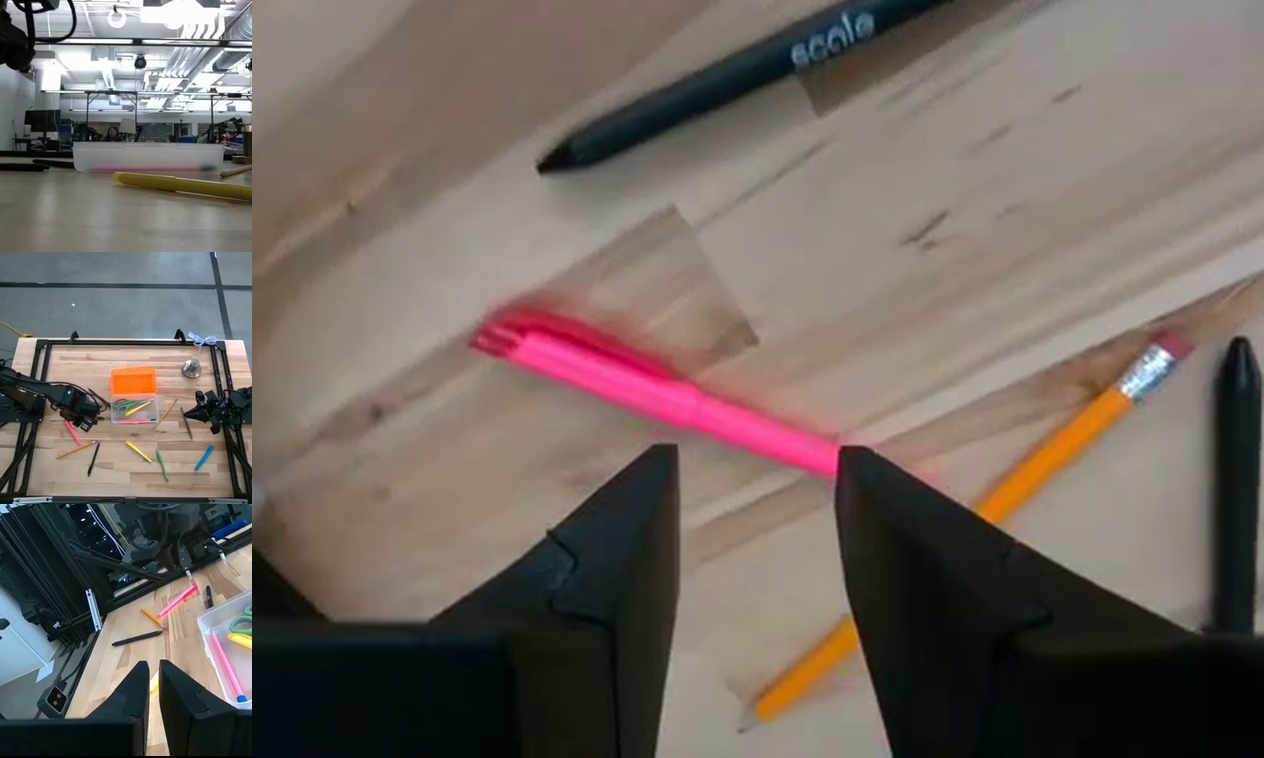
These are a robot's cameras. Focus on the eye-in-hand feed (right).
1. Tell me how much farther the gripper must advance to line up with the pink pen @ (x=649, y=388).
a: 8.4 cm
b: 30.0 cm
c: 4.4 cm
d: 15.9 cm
a
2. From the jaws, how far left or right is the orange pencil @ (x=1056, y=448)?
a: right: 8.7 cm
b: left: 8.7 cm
a
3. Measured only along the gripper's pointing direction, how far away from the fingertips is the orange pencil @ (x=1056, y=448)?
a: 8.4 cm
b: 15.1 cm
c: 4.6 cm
a
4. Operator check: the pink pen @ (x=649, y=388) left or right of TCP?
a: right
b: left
b
